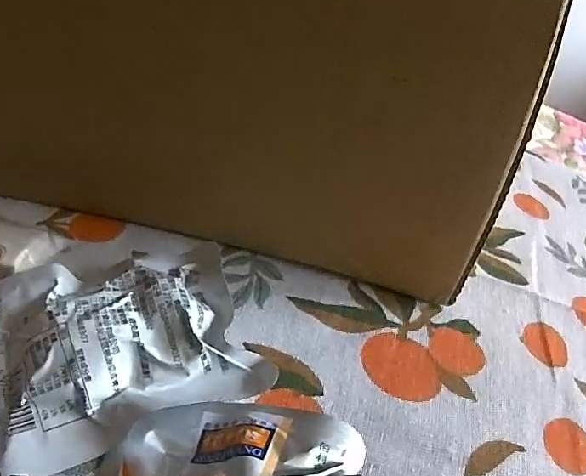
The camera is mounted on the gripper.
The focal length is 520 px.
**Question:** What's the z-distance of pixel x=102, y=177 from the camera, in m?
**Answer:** ~0.174 m

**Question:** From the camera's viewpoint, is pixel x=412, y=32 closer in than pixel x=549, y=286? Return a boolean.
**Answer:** true

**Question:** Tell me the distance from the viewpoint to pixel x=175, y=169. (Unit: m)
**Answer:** ~0.165 m

